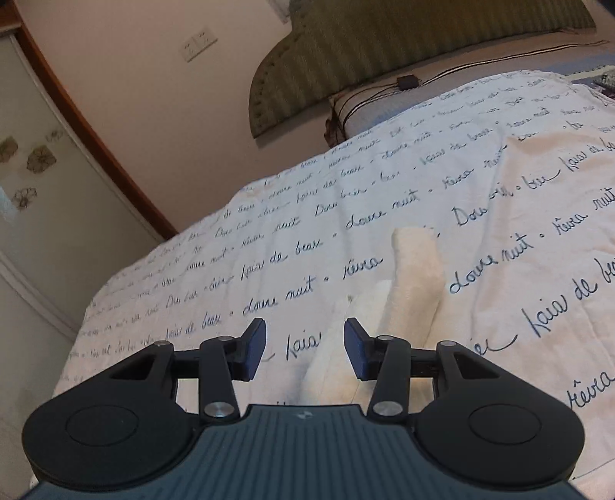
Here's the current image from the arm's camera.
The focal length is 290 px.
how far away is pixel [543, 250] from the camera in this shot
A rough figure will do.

18 cm.

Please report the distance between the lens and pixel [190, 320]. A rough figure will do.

38 cm.

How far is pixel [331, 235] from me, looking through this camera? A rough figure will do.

34 cm.

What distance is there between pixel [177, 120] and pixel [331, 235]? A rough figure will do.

126 cm.

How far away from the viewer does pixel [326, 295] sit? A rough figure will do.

28 cm.

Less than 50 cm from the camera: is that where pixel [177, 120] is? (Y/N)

N.

